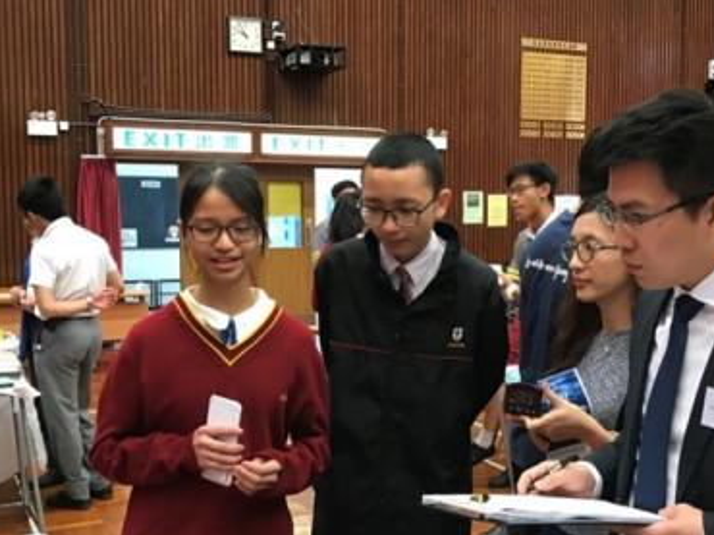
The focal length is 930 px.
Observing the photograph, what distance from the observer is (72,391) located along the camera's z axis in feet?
16.9

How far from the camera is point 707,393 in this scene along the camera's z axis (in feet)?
4.38

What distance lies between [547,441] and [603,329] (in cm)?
33

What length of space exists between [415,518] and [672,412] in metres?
0.82

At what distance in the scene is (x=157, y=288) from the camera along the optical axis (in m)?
9.90

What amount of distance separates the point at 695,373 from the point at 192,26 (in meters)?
9.20

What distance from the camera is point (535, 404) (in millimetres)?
1892

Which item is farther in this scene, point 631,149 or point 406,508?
point 406,508

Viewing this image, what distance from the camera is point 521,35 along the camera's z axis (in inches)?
450

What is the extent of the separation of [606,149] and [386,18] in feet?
31.9

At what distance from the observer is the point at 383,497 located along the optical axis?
6.79 ft

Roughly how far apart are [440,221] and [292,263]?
8443 mm

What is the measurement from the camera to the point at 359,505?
2.08 meters

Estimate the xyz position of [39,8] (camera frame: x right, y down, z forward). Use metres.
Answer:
(-3.10, -2.53, 9.29)

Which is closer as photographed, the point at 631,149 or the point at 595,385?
the point at 631,149

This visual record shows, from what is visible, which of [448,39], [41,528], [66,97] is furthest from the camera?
[448,39]

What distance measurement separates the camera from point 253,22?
10.2 m

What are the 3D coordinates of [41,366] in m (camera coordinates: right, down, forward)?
(-1.71, 0.54, 5.07)

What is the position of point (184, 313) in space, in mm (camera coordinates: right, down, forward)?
(-360, 97, 1944)

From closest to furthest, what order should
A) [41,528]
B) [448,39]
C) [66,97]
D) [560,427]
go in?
[560,427] → [41,528] → [66,97] → [448,39]

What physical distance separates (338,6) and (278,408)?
916cm

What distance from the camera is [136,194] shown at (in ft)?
31.5

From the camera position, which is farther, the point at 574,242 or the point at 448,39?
the point at 448,39
